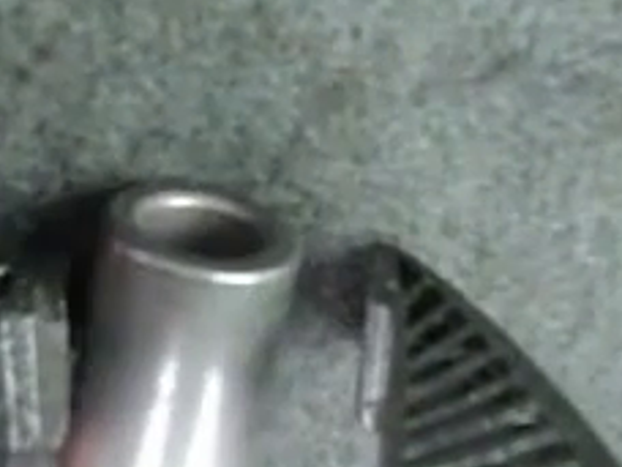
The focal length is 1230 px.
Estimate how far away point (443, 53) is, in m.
0.12
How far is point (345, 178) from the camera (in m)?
0.12
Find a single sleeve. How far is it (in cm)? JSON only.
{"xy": [165, 432], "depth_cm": 11.5}
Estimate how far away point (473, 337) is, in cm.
10.9
